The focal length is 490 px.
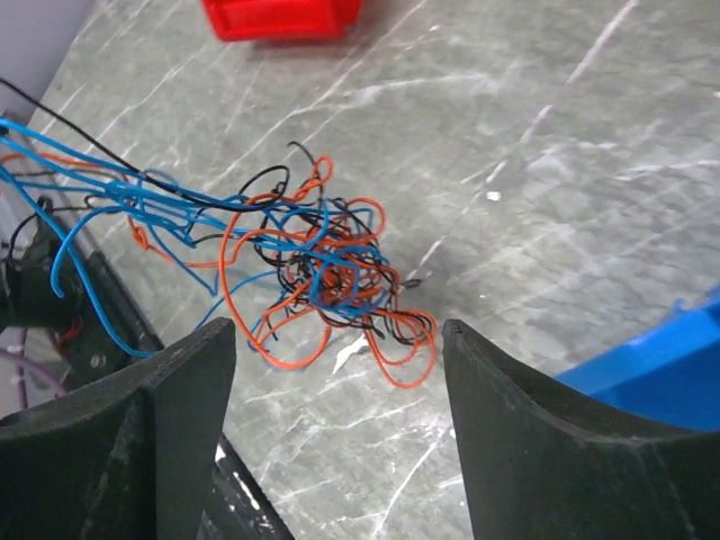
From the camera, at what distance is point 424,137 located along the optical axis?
12.66 inches

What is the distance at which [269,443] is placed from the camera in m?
0.346

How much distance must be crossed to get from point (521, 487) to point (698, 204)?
23.1cm

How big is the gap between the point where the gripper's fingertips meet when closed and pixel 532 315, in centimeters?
16.3

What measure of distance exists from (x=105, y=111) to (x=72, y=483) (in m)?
0.528

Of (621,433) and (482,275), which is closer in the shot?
(621,433)

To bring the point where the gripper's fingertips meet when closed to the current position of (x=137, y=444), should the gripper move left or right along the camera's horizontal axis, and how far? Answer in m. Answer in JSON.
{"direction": "left", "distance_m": 0.030}

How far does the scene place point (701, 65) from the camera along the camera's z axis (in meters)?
0.252

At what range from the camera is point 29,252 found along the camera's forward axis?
1.615 feet

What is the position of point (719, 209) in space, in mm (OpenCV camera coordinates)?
(177, -30, 240)

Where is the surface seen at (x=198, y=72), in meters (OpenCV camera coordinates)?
(-0.146, -0.179, 0.437)

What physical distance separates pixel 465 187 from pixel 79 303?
361mm

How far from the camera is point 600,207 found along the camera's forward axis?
0.871 ft

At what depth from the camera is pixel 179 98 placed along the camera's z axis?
44.5cm

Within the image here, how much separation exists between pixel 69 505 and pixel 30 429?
0.038ft

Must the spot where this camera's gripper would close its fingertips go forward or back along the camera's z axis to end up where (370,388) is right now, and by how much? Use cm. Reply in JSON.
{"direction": "forward", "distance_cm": 16.6}

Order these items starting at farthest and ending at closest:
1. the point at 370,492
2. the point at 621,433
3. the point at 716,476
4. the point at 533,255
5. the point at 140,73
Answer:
the point at 140,73, the point at 370,492, the point at 533,255, the point at 621,433, the point at 716,476

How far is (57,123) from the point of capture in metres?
0.541

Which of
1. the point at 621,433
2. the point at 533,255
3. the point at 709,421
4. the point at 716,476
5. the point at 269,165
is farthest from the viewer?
the point at 269,165

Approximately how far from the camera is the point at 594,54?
0.912 ft

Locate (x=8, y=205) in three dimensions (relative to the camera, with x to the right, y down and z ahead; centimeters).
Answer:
(-40.9, -7.5, 55.8)

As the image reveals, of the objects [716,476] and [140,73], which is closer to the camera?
[716,476]

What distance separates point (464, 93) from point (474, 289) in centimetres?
12.6

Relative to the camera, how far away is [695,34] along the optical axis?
255mm

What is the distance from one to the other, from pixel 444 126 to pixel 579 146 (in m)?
0.083

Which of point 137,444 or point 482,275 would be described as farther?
point 482,275

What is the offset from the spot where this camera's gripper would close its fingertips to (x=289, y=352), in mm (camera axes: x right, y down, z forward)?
(-43, 41, 199)
